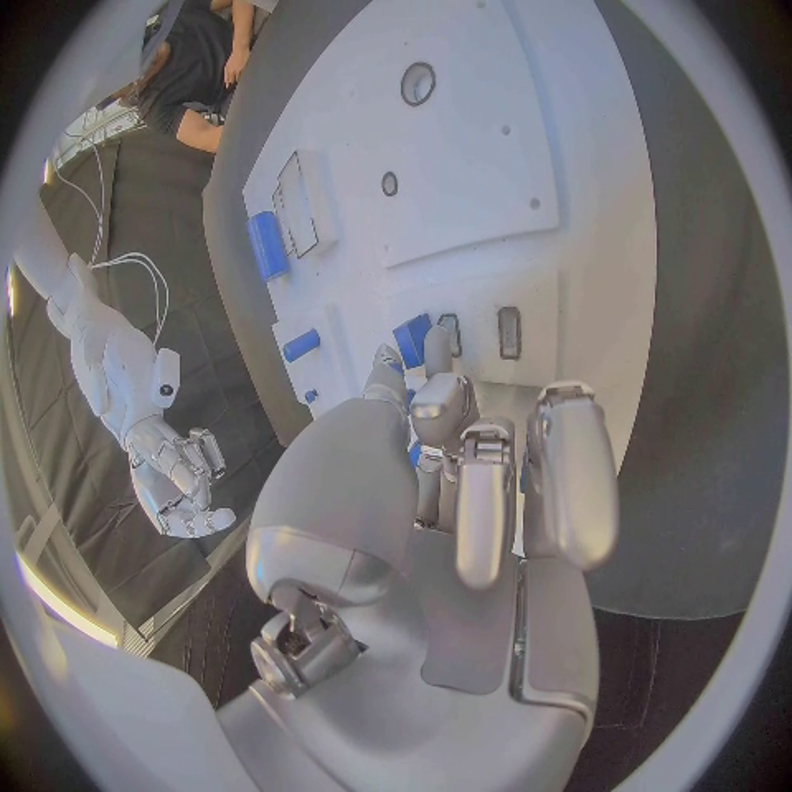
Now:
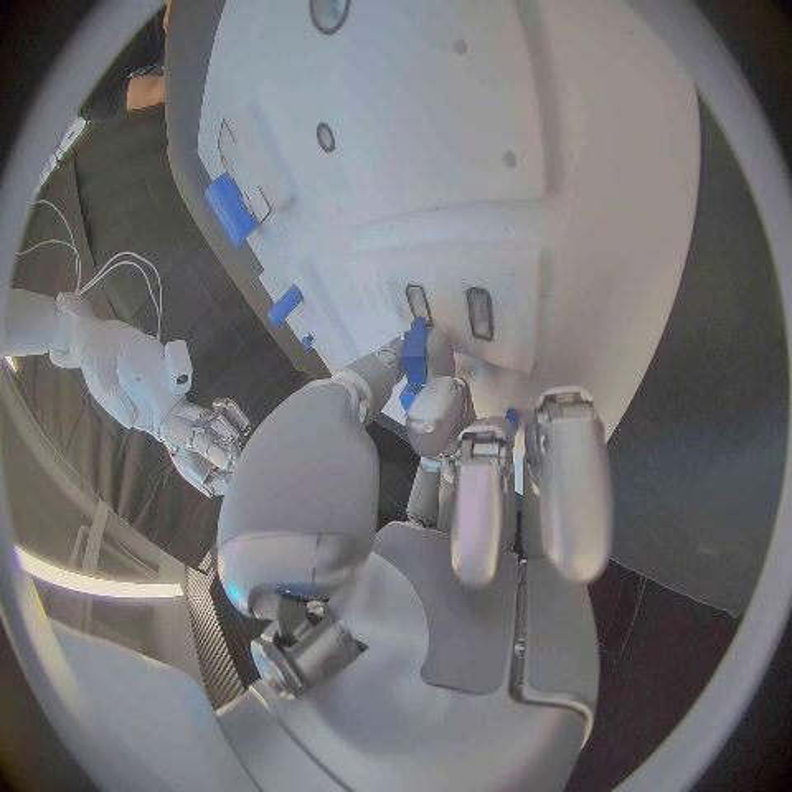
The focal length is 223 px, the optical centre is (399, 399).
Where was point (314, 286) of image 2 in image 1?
[334, 330]
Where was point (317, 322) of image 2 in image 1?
[328, 371]
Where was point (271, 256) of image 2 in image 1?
[293, 302]
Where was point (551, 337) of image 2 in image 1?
[568, 348]
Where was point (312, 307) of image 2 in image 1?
[327, 353]
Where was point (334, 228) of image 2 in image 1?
[373, 269]
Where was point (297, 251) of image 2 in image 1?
[324, 296]
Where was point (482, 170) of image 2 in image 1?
[516, 211]
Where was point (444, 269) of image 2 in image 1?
[479, 296]
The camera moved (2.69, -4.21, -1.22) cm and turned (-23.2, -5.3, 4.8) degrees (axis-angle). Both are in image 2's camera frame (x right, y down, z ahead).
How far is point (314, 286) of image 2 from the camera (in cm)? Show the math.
In image 1: (334, 330)
Lens distortion: too large to triangulate
Depth ~ 18.4 cm
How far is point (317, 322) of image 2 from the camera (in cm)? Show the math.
In image 1: (328, 371)
Lens distortion: too large to triangulate
Depth ~ 22.5 cm
